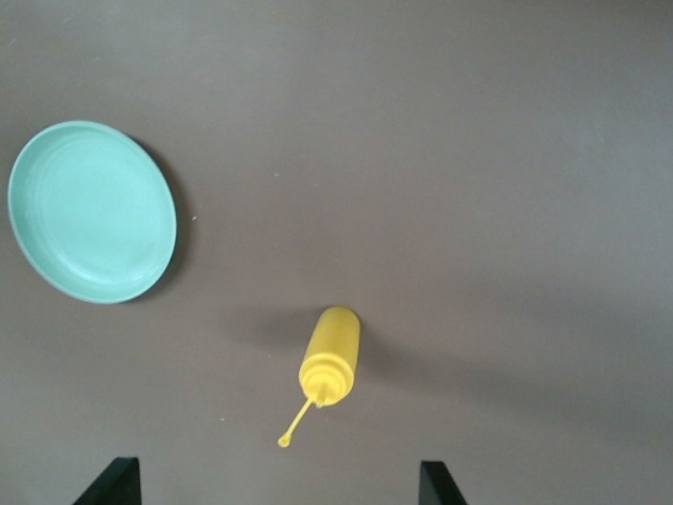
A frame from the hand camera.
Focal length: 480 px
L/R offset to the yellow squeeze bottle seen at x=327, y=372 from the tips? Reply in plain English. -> It's 23 millimetres right.
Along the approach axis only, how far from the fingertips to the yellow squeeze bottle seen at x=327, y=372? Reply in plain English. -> About 237 millimetres along the axis.
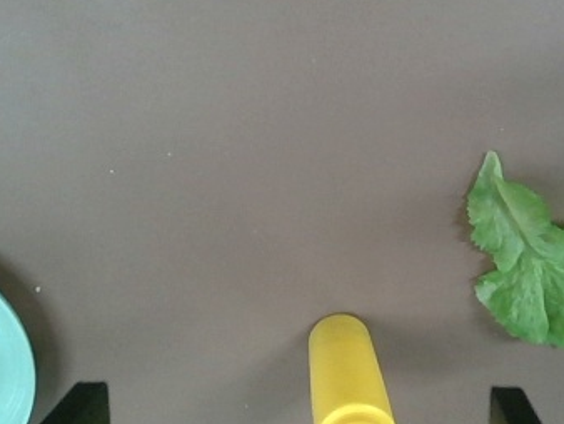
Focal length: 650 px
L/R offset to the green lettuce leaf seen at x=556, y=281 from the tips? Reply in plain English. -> It's 175 millimetres right.
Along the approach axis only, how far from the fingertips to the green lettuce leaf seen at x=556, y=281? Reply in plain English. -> About 327 millimetres along the axis.
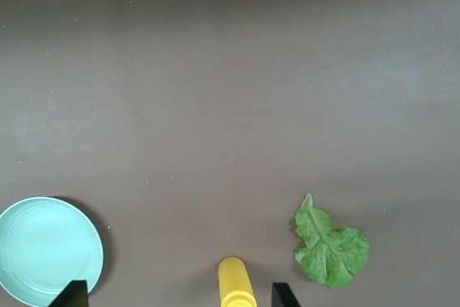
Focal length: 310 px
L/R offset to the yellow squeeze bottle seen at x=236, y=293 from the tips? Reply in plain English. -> It's 57 millimetres right.
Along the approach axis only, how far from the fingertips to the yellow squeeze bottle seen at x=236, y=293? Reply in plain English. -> About 240 millimetres along the axis.
